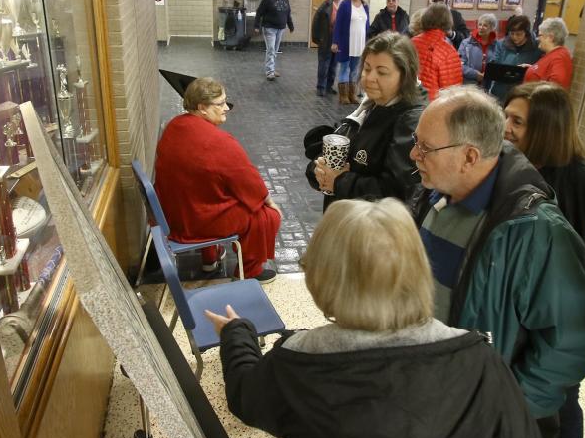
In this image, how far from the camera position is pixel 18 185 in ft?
6.16

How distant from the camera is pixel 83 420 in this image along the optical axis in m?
2.09

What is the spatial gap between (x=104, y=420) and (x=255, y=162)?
3650mm

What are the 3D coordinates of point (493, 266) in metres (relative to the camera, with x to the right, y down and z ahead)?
(0.54, 0.13, 1.55)

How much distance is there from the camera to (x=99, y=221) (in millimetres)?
2575

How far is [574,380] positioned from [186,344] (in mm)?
2051

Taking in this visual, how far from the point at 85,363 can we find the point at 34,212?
2.14ft

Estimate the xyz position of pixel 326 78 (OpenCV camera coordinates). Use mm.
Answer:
(533, -2275, 8976)

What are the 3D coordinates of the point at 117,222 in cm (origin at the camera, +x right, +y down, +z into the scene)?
(-102, 2, 315)

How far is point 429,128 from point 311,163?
128cm

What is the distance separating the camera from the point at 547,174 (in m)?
2.08

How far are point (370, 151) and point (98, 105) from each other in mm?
1580

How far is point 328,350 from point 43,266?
1408 mm

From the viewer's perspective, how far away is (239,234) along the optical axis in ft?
11.1

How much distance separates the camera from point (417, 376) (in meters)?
0.98

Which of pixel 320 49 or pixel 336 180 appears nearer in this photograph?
pixel 336 180

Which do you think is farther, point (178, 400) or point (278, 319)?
point (278, 319)

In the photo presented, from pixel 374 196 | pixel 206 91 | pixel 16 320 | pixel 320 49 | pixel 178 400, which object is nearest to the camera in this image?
pixel 178 400

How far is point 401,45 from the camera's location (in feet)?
7.79

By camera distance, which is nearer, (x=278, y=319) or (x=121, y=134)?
(x=278, y=319)

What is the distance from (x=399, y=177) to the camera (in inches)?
90.0

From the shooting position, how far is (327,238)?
1.03 metres

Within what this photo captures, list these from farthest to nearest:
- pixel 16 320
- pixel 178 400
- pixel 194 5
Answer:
pixel 194 5 > pixel 16 320 > pixel 178 400
